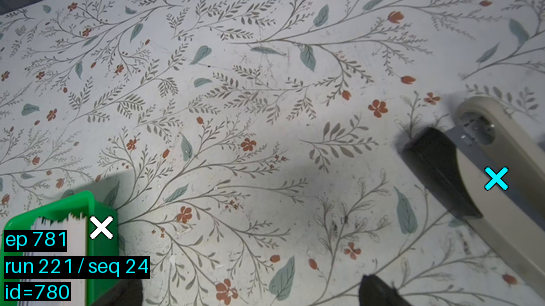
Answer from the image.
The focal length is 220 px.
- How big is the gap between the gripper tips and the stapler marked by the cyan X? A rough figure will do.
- 182 millimetres
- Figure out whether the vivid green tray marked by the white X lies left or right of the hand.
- Left
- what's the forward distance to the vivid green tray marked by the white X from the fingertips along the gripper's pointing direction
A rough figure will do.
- 95 millimetres
